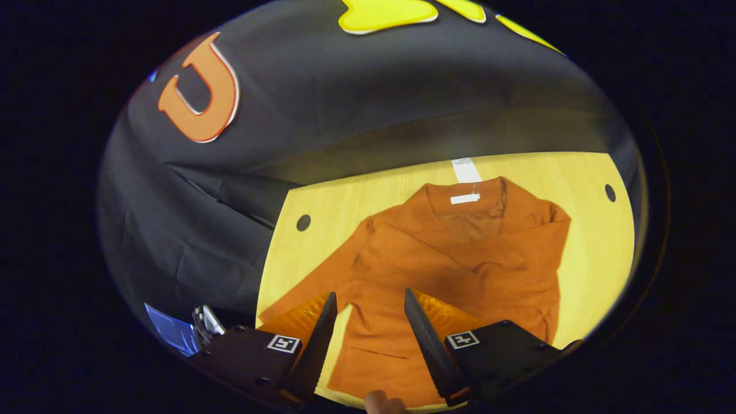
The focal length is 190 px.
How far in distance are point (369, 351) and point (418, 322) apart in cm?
31.4

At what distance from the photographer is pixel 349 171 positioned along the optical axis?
457 mm

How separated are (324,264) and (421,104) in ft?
1.398

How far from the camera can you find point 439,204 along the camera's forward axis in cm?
34.7

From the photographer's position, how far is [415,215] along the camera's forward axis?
0.359 metres

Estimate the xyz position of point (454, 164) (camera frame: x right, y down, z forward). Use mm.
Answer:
(198, -123, 383)

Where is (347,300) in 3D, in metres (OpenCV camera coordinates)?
(-0.048, 0.220, 0.359)

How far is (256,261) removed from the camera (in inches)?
31.35

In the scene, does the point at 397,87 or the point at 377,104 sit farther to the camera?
the point at 377,104

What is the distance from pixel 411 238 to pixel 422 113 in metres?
0.255

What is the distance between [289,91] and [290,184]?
429 millimetres

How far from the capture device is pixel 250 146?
304 millimetres

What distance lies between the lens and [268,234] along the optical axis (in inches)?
31.46

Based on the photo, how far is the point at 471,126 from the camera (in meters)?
0.253

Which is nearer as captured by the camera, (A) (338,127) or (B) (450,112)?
(B) (450,112)

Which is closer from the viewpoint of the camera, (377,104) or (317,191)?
(377,104)

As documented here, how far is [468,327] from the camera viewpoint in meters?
0.071
